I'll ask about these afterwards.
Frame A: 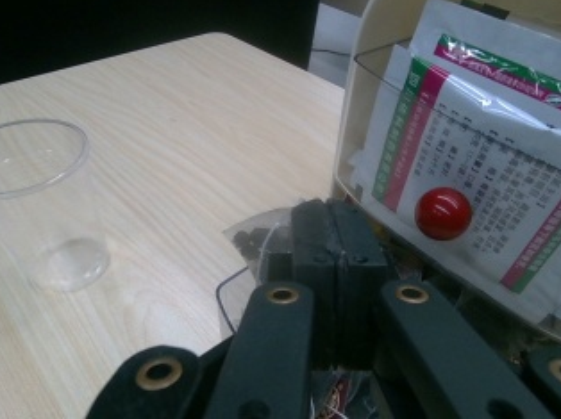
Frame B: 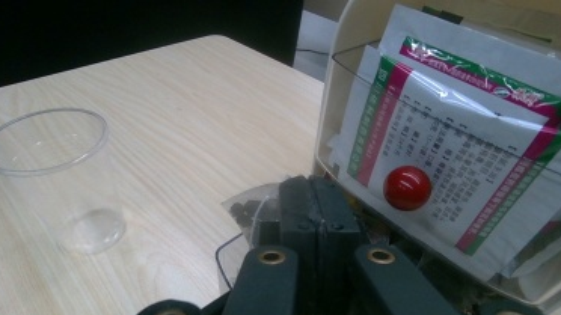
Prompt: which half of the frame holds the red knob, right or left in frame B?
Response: right

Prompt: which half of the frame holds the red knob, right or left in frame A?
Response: right

